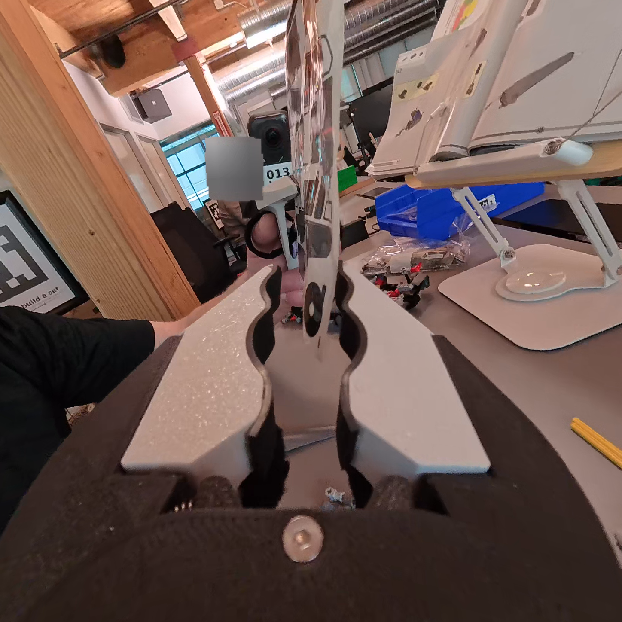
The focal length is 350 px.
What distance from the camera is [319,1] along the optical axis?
107 millimetres

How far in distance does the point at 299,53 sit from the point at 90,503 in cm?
16.6

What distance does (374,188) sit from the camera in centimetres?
179.1

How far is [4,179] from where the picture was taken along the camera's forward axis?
11.828ft

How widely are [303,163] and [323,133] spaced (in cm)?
5.2

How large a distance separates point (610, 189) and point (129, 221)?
96.0 cm

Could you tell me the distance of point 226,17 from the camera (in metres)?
4.445

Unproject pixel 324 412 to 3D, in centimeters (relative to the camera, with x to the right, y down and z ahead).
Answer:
(1.5, 10.9, 38.2)

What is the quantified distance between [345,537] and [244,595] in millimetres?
15

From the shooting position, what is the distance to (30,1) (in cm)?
327.1

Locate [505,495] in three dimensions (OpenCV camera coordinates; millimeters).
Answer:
(33, 31, 60)

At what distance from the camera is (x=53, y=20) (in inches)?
143.48

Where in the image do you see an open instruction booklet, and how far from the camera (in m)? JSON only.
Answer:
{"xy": [564, 66], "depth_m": 0.273}

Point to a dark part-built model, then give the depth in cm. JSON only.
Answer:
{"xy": [399, 289], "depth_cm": 50.4}

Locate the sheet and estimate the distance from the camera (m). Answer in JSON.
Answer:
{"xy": [314, 88], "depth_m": 0.119}

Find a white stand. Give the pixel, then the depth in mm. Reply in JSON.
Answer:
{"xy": [564, 302], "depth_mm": 379}

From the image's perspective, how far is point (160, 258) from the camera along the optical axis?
0.882 meters

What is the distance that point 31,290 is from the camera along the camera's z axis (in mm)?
845
